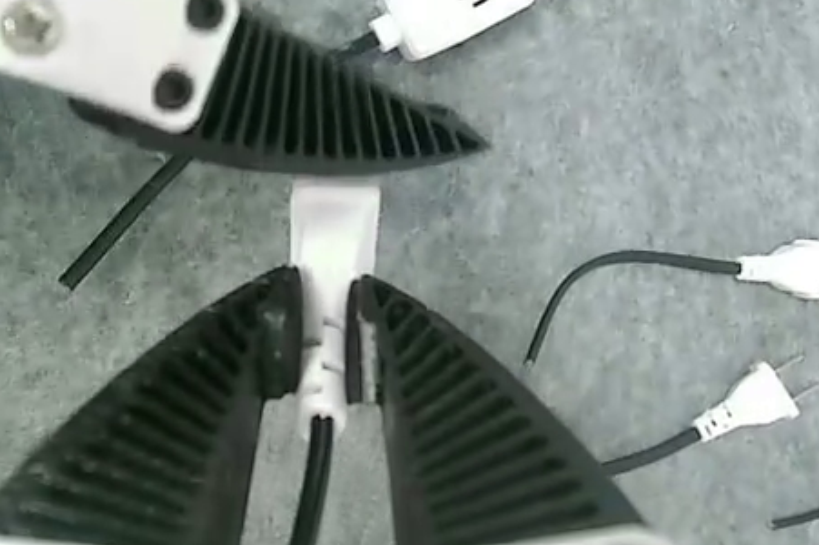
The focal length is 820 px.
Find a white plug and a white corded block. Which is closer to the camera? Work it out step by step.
White plug: at (758, 400), depth ≈ 32.8 cm
White corded block: at (335, 211), depth ≈ 13.7 cm
Comparison: 13.7 < 32.8
Answer: white corded block
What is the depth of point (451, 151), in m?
0.142
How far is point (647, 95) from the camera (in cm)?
32.4
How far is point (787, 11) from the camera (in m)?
0.346
